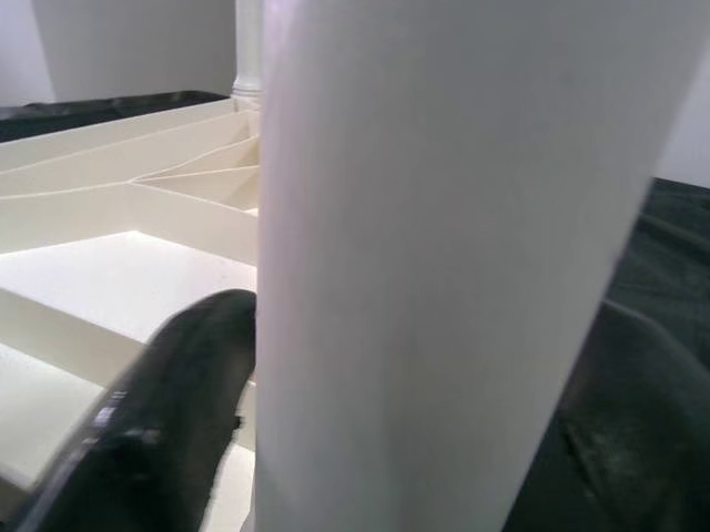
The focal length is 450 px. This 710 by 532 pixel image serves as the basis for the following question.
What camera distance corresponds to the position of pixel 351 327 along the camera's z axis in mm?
55

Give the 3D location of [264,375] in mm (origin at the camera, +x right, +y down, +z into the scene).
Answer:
(-14, 17, 68)

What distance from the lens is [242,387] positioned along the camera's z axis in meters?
0.075

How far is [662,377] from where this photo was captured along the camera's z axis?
0.062 meters

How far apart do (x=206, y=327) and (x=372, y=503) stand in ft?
0.118

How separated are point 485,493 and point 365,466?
1.9 cm

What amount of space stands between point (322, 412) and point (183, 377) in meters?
0.020

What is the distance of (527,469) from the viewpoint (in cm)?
6.9

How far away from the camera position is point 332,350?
5.7 centimetres

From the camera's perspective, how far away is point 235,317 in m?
0.076

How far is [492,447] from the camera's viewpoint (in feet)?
0.202

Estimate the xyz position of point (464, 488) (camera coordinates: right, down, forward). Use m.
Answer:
(0.015, 0.032, 0.062)

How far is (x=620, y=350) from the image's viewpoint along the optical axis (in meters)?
0.066

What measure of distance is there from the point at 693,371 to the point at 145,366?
0.076 meters

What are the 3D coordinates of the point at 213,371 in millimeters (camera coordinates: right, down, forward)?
(-21, 17, 67)

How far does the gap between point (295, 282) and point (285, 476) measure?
3.2cm

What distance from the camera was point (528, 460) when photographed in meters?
0.067

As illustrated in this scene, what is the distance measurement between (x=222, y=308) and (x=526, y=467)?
0.179 feet
